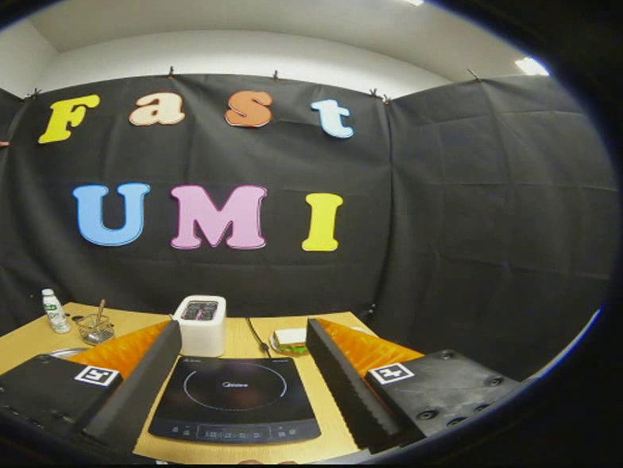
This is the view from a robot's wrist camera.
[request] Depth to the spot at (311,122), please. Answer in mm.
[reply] 965 mm
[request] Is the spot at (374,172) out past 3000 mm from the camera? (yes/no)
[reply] no
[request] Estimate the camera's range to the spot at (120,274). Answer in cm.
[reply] 73.6 cm
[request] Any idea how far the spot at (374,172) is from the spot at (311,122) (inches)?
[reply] 15.4 in
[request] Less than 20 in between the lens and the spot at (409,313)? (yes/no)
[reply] no
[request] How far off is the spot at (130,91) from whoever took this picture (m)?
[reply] 0.649 m
